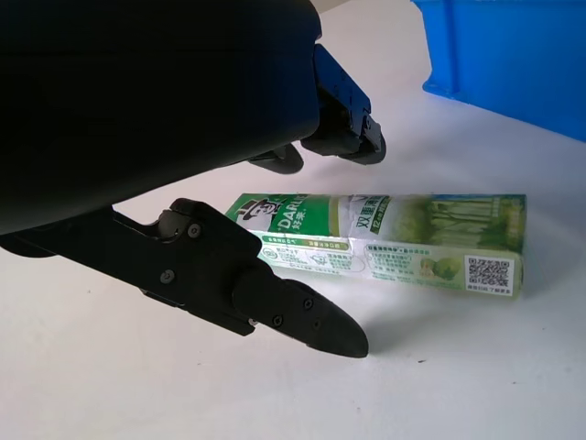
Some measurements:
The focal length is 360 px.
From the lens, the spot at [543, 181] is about 0.178 m away.
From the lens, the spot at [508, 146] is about 0.201 m away.
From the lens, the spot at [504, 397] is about 0.129 m away.
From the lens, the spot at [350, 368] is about 0.157 m away.
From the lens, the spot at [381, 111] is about 0.265 m away.
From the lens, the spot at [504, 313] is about 0.146 m away.
